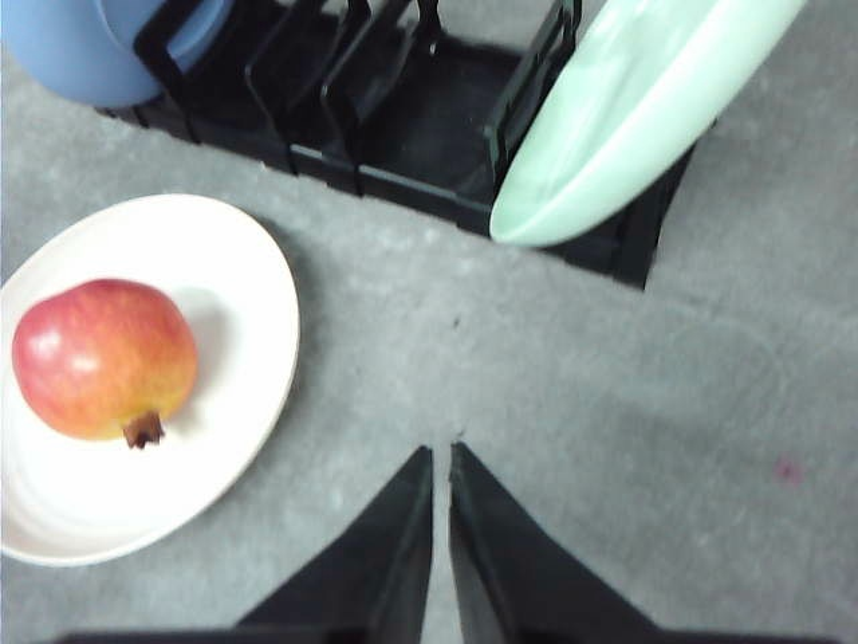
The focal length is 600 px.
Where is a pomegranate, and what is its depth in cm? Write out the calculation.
Location: (102, 357)
Opposite edges: (92, 440), (117, 280)
Span in pixels = sqrt((117 - 92)^2 + (440 - 280)^2) = 162 px
Real span: about 7.5 cm
Depth = focal length * real span / span in pixels = 600 * 7.5 / 162 = 27.8 cm
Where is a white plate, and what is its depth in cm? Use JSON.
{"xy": [243, 269], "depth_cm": 34.5}
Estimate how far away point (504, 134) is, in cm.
28.2
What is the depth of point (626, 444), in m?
0.268
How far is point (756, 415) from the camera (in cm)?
26.2
